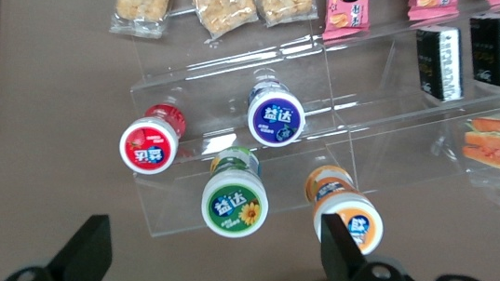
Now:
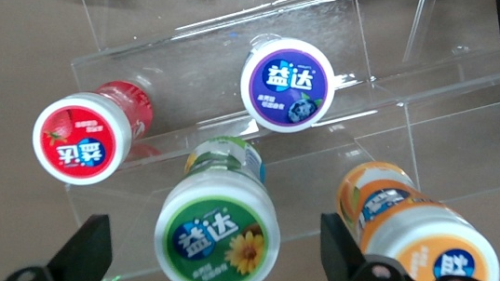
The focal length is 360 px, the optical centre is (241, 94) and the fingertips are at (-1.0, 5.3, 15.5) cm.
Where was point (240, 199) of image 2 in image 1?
[248, 186]
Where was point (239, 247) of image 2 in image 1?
[246, 211]
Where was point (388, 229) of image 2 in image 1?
[326, 204]
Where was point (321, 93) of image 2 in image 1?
[296, 124]
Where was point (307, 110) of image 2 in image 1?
[287, 134]
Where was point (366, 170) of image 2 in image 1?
[322, 171]
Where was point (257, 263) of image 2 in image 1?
[255, 219]
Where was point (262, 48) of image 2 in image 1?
[261, 97]
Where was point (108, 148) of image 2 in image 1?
[166, 152]
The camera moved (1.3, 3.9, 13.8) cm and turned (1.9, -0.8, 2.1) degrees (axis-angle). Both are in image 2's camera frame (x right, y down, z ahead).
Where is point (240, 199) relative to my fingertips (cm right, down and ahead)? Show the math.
Match in image 1: (248, 186)
Lens distortion: small
With the camera's turn undone = (248, 186) rotated by (-1.9, 0.8, -2.1) degrees = (257, 198)
Disparity in x = 257 - 240 = 17 px
Pixels from centre = 257 - 241 = 16 px
Depth = (focal length * move right - pixels from centre * move ahead) / disparity = (360 * 1.3 - 16 * 13.8) / 17 = (468 - 220.8) / 17 = 247.2 / 17 = 14.5 cm
Right of the camera = (x - centre x) * depth / focal length = (240 - 241) * 14.5 / 360 = 0.0 cm
Down from the camera = (y - centre y) * depth / focal length = (199 - 94) * 14.5 / 360 = 4.2 cm
From the fingertips = (right, down, depth) - fingertips = (0.0, 4.2, 14.5) - (-1.0, 5.3, 15.5) = (1.0, -1.1, -1.0) cm
Between the fingers? maybe
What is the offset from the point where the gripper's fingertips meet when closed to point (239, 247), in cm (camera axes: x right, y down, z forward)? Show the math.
Match in image 1: (246, 211)
Lens distortion: small, but the point shifts too little to triangulate reliably
Depth by eye ~ 15.6 cm
Right of the camera = (x - centre x) * depth / focal length = (239 - 241) * 15.6 / 360 = -0.1 cm
Down from the camera = (y - centre y) * depth / focal length = (247 - 94) * 15.6 / 360 = 6.6 cm
From the fingertips = (right, down, depth) - fingertips = (-0.1, 6.6, 15.6) - (-1.0, 5.3, 15.5) = (0.9, 1.3, 0.1) cm
Between the fingers? maybe
